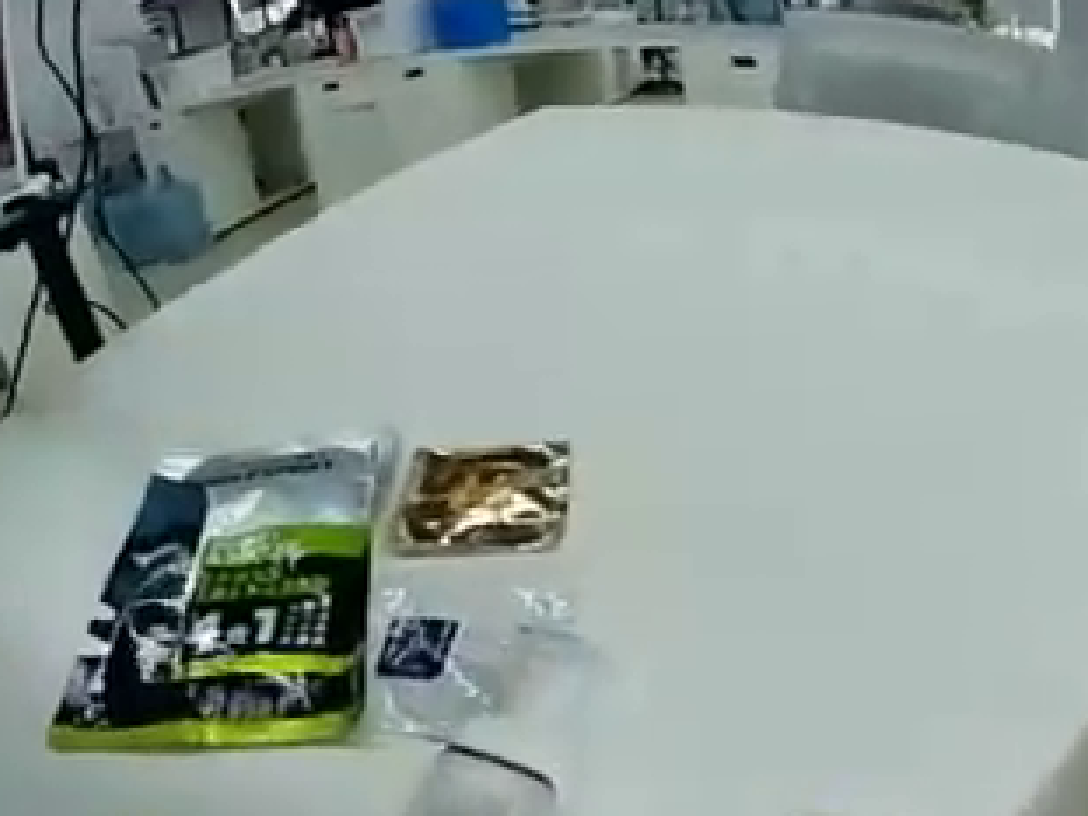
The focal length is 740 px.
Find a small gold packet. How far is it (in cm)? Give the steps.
Position in the image: (488, 495)
Opposite edges: (395, 502), (566, 495)
Apparent size = √((566 - 395)² + (502 - 495)²) = 171 px
Physical size ≈ 6.5 cm
Depth = focal length × physical size / apparent size = 740 × 6.5 / 171 = 28.1 cm
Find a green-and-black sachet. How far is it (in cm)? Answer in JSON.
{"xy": [218, 597], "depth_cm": 24.9}
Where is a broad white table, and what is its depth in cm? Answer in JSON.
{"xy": [837, 334], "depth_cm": 33.6}
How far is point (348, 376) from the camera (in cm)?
37.2
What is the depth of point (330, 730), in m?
0.200
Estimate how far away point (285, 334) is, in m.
0.432
